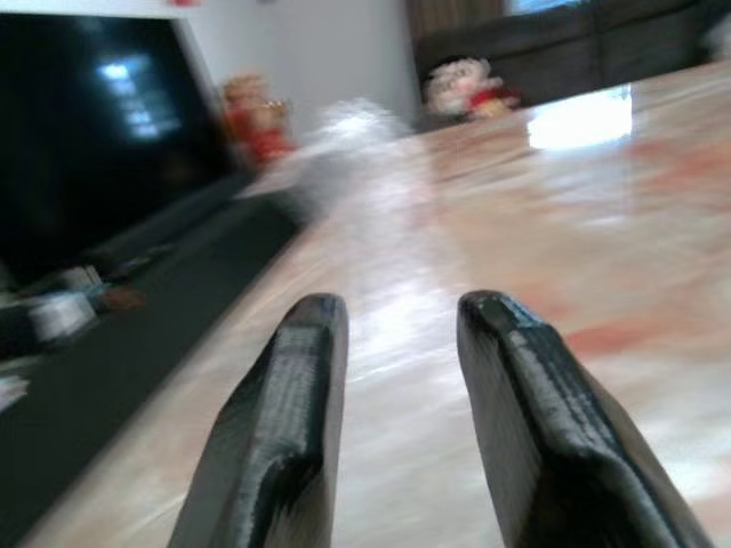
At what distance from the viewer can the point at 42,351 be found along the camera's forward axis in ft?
2.879

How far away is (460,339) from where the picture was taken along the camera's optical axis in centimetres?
10.3

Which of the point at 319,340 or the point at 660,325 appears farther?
the point at 660,325

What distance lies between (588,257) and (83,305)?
97.1 centimetres

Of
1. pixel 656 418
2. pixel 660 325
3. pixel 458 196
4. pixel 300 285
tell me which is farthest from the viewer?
pixel 458 196

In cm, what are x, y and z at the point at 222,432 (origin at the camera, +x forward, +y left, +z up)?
(6.3, 2.0, -2.1)

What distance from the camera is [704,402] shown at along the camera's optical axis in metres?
0.200

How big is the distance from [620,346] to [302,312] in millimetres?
218

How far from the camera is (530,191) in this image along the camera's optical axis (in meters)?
0.486

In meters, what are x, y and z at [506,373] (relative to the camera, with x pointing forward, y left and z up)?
(0.069, -0.020, -0.014)

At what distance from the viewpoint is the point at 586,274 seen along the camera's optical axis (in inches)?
12.33

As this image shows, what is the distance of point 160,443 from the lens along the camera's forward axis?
0.281 m

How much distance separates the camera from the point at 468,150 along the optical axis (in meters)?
0.723

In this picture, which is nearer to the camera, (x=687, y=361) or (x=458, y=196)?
(x=687, y=361)

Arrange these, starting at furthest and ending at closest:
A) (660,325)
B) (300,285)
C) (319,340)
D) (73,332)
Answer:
1. (73,332)
2. (300,285)
3. (660,325)
4. (319,340)

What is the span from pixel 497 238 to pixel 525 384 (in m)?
0.354

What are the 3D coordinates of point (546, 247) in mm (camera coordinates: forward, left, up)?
(363, -138, 24)

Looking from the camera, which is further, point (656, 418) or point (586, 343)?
point (586, 343)

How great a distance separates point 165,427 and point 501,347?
11.05 inches

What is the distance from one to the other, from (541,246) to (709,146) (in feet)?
0.817

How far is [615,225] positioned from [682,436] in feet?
0.712

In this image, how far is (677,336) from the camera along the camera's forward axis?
24.0 cm

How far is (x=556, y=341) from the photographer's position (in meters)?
0.072
